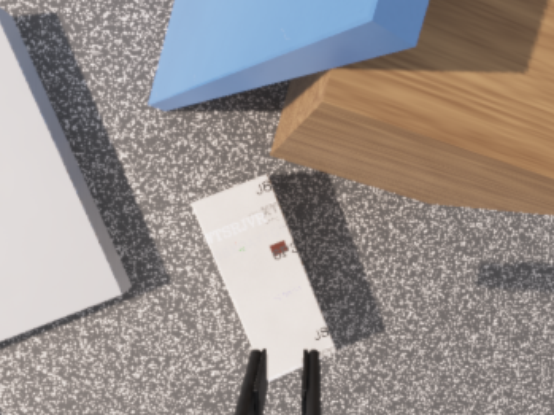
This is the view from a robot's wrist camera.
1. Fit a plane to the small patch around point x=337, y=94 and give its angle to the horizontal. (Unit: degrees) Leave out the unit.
1
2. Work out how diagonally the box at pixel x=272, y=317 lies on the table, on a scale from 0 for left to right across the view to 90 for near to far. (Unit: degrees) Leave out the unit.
69
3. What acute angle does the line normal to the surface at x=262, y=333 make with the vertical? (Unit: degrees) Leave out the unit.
0
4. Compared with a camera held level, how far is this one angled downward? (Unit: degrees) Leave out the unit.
84
